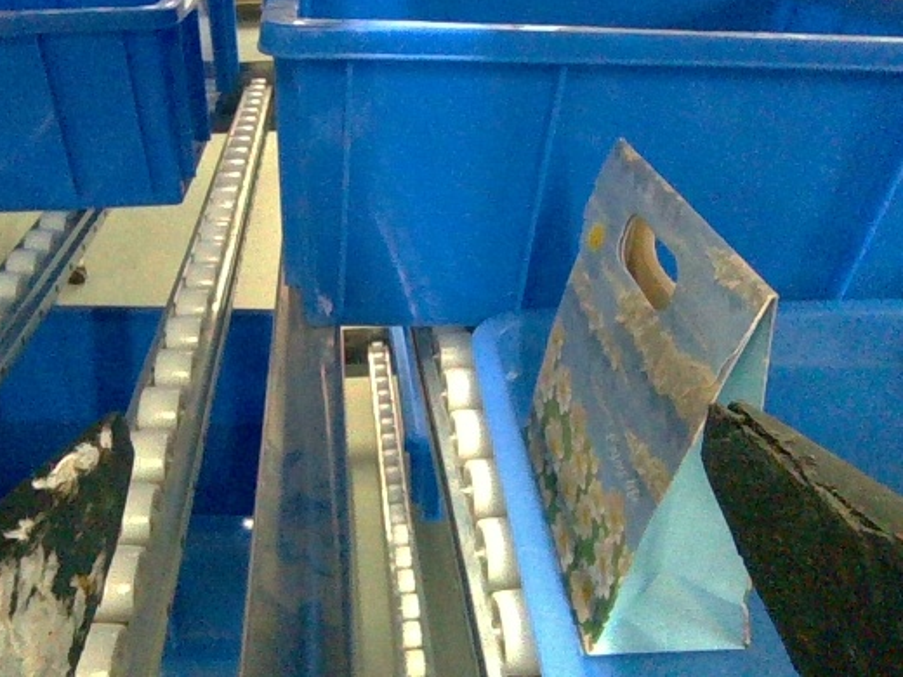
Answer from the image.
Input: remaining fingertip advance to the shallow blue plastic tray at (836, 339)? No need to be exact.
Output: 0.25 m
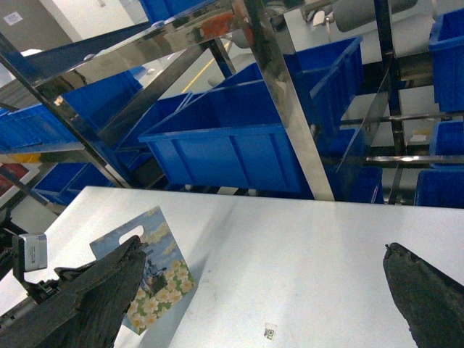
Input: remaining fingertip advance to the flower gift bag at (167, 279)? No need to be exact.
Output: 0.24 m
